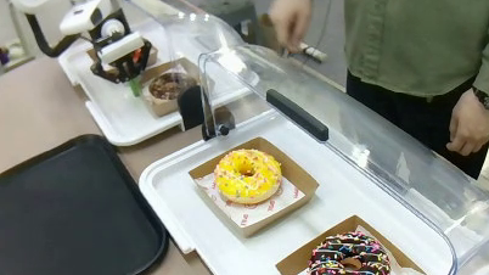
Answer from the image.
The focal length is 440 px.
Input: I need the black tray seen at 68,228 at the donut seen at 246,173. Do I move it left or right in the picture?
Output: right
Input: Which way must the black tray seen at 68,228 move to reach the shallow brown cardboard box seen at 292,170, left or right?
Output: right
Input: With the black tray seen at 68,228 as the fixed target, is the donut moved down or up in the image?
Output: down
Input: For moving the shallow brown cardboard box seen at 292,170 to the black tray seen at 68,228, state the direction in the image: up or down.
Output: down
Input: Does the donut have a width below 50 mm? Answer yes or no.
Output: no
